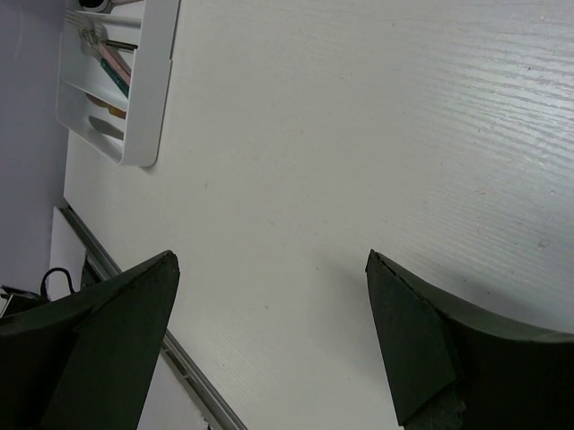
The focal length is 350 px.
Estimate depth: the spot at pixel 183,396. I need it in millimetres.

In camera coordinates, the spot at pixel 183,396 has a depth of 421 mm.

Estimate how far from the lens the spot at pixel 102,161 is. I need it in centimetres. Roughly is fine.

Measured from the camera, the spot at pixel 102,161 is 56 cm away.

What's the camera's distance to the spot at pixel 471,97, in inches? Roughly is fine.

From the viewpoint of this photo, the spot at pixel 471,97 is 8 in away.

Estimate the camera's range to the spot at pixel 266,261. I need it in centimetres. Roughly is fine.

The z-distance from the camera to the spot at pixel 266,261 is 32 cm.

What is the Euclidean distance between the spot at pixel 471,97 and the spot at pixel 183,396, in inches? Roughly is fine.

The actual distance between the spot at pixel 471,97 and the spot at pixel 183,396 is close to 17 in.

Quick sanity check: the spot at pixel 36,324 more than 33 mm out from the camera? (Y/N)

Y

